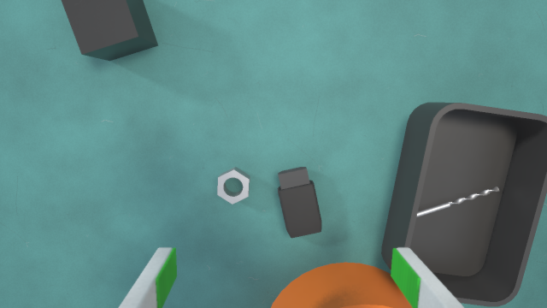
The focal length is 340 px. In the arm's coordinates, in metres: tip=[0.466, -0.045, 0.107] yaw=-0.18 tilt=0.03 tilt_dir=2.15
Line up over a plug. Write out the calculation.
Plug: at (299, 203)
Where the gripper would land: (281, 207)
Error right in the image ≈ 0.011 m
Error up in the image ≈ 0.007 m
Image right, in the arm's axes = (cos(yaw), sin(yaw)) = (cos(-0.18), sin(-0.18)) = (0.984, -0.179)
Image up, in the arm's axes = (-sin(yaw), cos(yaw)) = (0.179, 0.984)
Move = error right × image right + error up × image up = 0.011 × (0.984, -0.179) + 0.007 × (0.179, 0.984) = (0.012, 0.005) m
New position = tip + move = (0.466, -0.045) + (0.012, 0.005) = (0.478, -0.040) m
Length of the move = √(0.012² + 0.005²) = 0.013 m
Already lined up (within 0.02 m)? 0.013 < 0.02, so yes
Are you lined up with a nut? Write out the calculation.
Nut: at (231, 194)
Where the gripper would land: (281, 207)
Error right in the image ≈ -0.031 m
Error up in the image ≈ 0.011 m
Image right, in the arm's axes = (cos(yaw), sin(yaw)) = (cos(-0.18), sin(-0.18)) = (0.984, -0.179)
Image up, in the arm's axes = (-sin(yaw), cos(yaw)) = (0.179, 0.984)
Move = error right × image right + error up × image up = -0.031 × (0.984, -0.179) + 0.011 × (0.179, 0.984) = (-0.029, 0.016) m
New position = tip + move = (0.466, -0.045) + (-0.029, 0.016) = (0.437, -0.029) m
Length of the move = √((-0.029)² + 0.016²) = 0.033 m
Lined up (within 0.02 m)? 0.033 ≥ 0.02, so no
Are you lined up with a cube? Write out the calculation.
Cube: at (110, 27)
Where the gripper would land: (281, 207)
Error right in the image ≈ -0.091 m
Error up in the image ≈ 0.107 m
Image right, in the arm's axes = (cos(yaw), sin(yaw)) = (cos(-0.18), sin(-0.18)) = (0.984, -0.179)
Image up, in the arm's axes = (-sin(yaw), cos(yaw)) = (0.179, 0.984)
Move = error right × image right + error up × image up = -0.091 × (0.984, -0.179) + 0.107 × (0.179, 0.984) = (-0.070, 0.122) m
New position = tip + move = (0.466, -0.045) + (-0.070, 0.122) = (0.396, 0.077) m
Length of the move = √((-0.070)² + 0.122²) = 0.141 m
Lined up (within 0.02 m)? 0.141 ≥ 0.02, so no
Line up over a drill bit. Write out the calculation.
Drill bit: at (456, 201)
Where the gripper would land: (281, 207)
Error right in the image ≈ 0.112 m
Error up in the image ≈ 0.007 m
Image right, in the arm's axes = (cos(yaw), sin(yaw)) = (cos(-0.18), sin(-0.18)) = (0.984, -0.179)
Image up, in the arm's axes = (-sin(yaw), cos(yaw)) = (0.179, 0.984)
Move = error right × image right + error up × image up = 0.112 × (0.984, -0.179) + 0.007 × (0.179, 0.984) = (0.111, -0.013) m
New position = tip + move = (0.466, -0.045) + (0.111, -0.013) = (0.577, -0.058) m
Length of the move = √(0.111² + (-0.013)²) = 0.112 m
Already lined up (within 0.02 m)? 0.112 ≥ 0.02, so no
